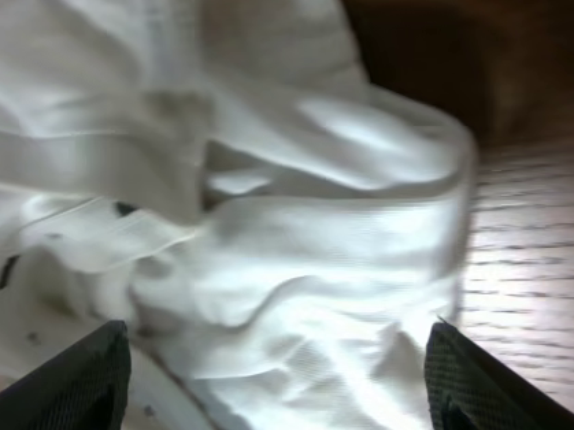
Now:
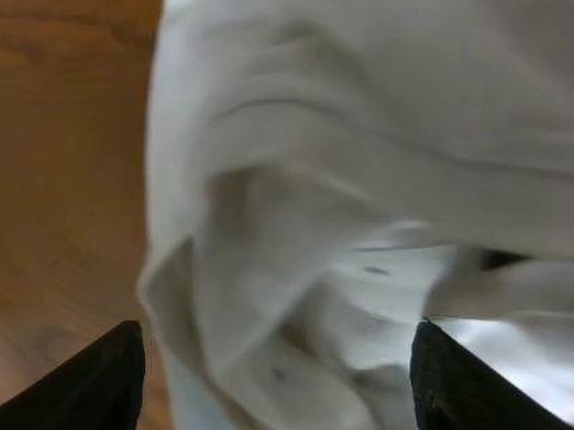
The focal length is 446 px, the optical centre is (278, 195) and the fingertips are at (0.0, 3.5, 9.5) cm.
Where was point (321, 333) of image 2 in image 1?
[73, 294]
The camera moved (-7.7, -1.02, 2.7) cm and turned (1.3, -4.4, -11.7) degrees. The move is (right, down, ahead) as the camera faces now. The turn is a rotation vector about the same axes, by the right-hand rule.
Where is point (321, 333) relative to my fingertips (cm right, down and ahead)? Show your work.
In image 1: (73, 294)
Lens distortion: small
Without the rotation = (73, 294) rotated by (-1.3, 4.4, 11.7) degrees = (96, 262)
Parallax in x = 96 - 321 = -225 px
Pixels from centre = 96 - 278 = -182 px
Depth = (focal length * move right - pixels from centre * move ahead) / parallax = (446 * (-7.7) - (-182) * 2.7) / (-225) = (-3434.2 - (-491.4)) / (-225) = -2942.8 / (-225) = 13.1 cm
Right of the camera = (x - centre x) * depth / focal length = (321 - 278) * 13.1 / 446 = 1.3 cm
Down from the camera = (y - centre y) * depth / focal length = (333 - 195) * 13.1 / 446 = 4.1 cm
From the fingertips = (right, down, depth) - fingertips = (1.3, 4.1, 13.1) - (0.0, 3.5, 9.5) = (1.3, 0.6, 3.6) cm
Between the fingers? no
